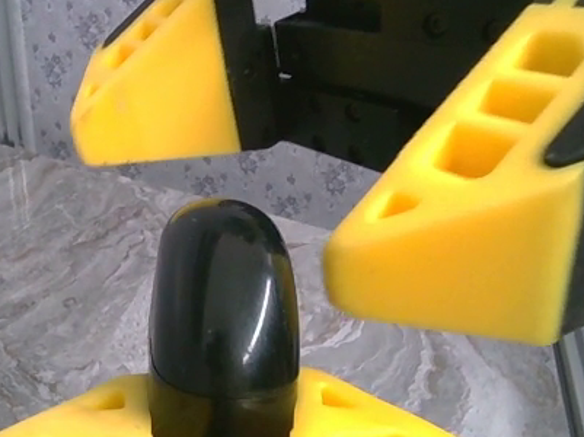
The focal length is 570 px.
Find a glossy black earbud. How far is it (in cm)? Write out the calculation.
Location: (225, 305)
Endpoints: (150, 361), (297, 361)
Apparent span = 297 - 150 = 147 px
True span ~ 1.9 cm
Distance from the camera = focal length * true span / apparent span = 570 * 1.9 / 147 = 7.4 cm
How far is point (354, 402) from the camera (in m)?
0.077
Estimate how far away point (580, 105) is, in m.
0.084
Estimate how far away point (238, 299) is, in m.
0.073
